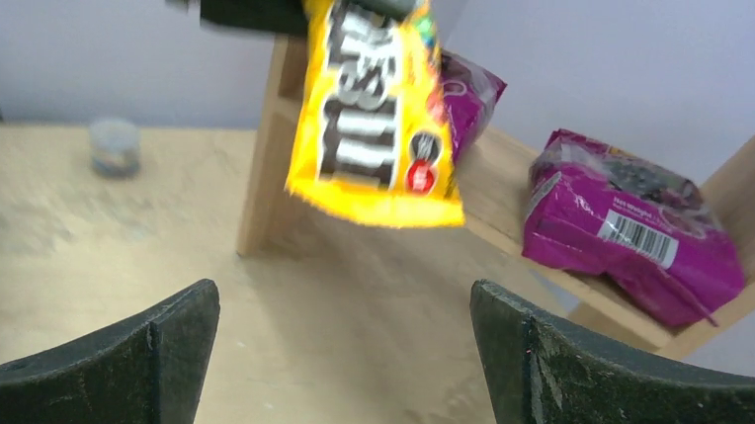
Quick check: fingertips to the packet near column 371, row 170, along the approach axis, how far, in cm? 2.6
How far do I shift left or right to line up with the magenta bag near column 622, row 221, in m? 0.182 right
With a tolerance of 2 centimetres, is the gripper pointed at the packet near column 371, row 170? no
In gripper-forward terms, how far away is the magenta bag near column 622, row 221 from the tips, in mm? 105
